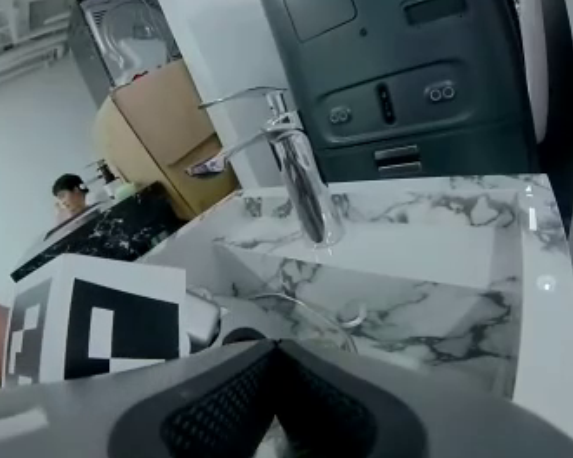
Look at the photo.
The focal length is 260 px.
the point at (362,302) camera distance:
26.3 cm
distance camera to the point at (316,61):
52.9 cm
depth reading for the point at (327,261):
26.9 cm
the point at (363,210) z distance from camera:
29.5 cm
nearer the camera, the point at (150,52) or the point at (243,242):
the point at (243,242)
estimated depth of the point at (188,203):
76.8 cm
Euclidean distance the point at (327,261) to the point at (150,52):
164.8 cm
